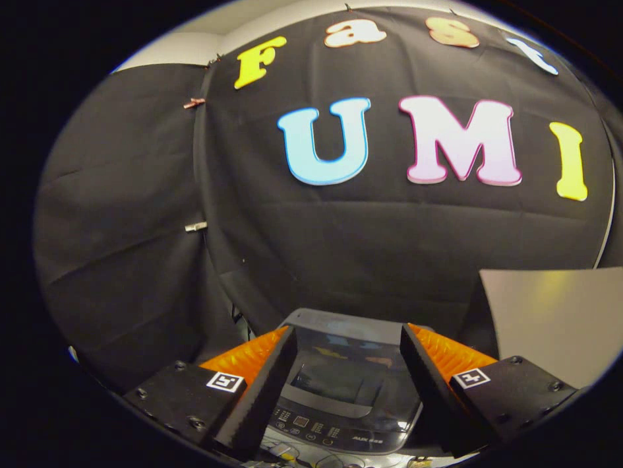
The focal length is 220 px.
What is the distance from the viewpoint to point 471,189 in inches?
18.84

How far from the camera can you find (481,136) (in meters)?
0.408

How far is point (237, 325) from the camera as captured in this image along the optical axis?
1161 millimetres

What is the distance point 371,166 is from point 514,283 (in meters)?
0.532

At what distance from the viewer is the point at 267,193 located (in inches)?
31.97

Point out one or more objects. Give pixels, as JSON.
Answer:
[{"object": "control panel", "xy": [330, 435]}, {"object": "small top-loading washing machine", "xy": [343, 385]}, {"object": "pale board", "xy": [561, 319]}]

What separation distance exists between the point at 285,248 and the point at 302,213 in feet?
0.622

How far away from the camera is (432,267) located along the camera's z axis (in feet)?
1.980

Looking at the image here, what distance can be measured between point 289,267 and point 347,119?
67.2 cm

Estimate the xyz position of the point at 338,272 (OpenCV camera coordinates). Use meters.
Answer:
(0.097, 0.164, 0.778)

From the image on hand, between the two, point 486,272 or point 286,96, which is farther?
point 286,96

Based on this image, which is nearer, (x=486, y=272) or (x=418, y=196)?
(x=486, y=272)

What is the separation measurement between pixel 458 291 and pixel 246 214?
886 millimetres

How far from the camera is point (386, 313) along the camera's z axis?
0.739 meters

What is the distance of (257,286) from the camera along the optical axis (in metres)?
1.031

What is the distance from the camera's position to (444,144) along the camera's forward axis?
47.7cm

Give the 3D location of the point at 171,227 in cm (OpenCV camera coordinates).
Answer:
(-66.8, -4.3, 86.7)

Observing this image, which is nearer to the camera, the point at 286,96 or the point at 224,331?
the point at 286,96
